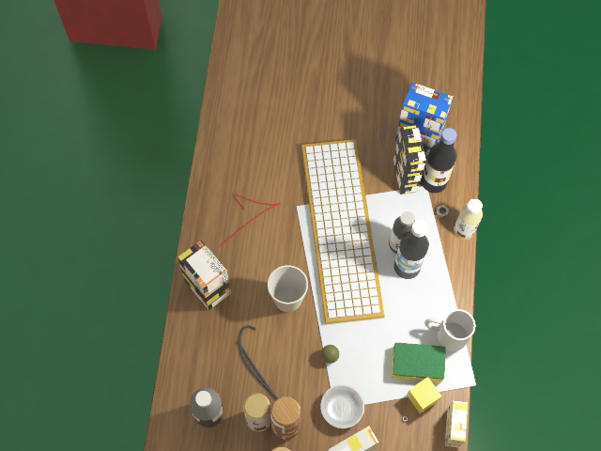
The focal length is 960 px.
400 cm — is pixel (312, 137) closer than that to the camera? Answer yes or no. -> Yes.
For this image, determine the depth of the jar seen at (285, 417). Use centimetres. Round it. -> 185
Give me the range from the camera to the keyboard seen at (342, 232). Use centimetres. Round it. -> 214
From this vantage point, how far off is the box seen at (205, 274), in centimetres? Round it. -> 195
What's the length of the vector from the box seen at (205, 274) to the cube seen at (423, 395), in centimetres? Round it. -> 51
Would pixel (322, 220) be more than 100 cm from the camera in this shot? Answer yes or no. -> Yes.
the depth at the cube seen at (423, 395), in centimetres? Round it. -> 196
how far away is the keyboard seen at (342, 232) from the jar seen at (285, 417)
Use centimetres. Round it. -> 47
